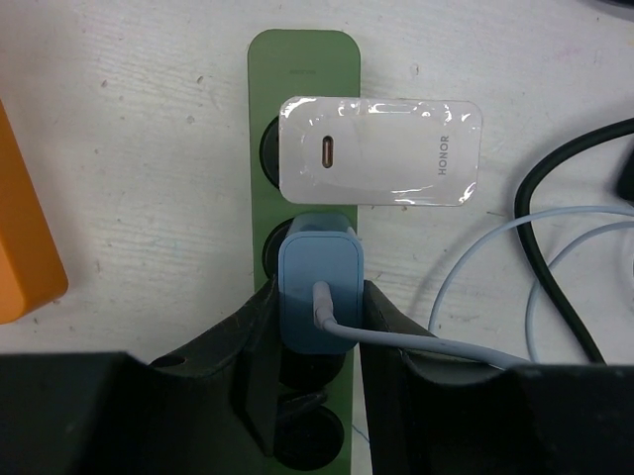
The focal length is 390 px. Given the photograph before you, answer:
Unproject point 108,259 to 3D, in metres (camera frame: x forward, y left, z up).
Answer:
(0.195, 0.109, -0.008)

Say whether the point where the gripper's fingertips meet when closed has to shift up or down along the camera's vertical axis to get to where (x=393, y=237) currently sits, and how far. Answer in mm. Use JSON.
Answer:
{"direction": "up", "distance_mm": 21}

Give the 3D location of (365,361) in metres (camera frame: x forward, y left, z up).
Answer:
(0.132, -0.014, -0.040)

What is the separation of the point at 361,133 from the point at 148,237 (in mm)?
135

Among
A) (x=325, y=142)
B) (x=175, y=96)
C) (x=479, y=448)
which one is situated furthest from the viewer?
(x=175, y=96)

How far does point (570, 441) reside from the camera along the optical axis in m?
0.03

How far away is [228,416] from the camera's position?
0.06 metres

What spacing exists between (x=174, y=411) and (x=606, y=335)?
248mm

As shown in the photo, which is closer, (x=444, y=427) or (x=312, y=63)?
(x=444, y=427)

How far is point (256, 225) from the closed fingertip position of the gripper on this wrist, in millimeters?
43

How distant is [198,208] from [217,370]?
0.14m

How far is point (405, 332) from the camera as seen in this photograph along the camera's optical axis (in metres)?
0.10

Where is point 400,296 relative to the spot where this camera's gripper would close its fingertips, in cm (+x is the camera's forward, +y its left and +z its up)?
(5.7, -4.1, -1.0)

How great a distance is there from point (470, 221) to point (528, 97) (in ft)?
0.22

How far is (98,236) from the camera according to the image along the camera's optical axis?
19.2 centimetres

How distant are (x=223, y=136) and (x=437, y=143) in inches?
4.55

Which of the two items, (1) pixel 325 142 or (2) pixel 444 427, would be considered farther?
(1) pixel 325 142

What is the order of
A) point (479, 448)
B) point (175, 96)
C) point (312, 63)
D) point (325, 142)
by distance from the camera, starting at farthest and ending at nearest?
point (175, 96)
point (312, 63)
point (325, 142)
point (479, 448)

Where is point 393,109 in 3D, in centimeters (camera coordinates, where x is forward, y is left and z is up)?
(10.4, -1.8, 3.6)

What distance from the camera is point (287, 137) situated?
105mm

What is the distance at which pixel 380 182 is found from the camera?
0.11 metres

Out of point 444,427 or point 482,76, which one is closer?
point 444,427

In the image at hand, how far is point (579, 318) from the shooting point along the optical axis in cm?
20.2

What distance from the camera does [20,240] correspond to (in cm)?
17.1

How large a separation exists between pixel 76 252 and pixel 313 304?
5.62 inches

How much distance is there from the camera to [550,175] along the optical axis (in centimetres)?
19.7

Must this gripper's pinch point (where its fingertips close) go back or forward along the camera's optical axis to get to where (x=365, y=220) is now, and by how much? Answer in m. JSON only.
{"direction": "forward", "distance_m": 0.048}
